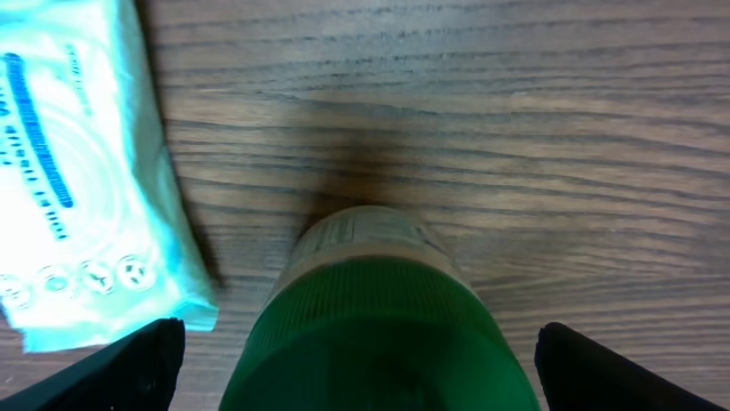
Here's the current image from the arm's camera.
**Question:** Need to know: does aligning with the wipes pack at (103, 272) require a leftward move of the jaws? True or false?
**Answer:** true

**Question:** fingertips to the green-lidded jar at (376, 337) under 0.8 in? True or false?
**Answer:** false

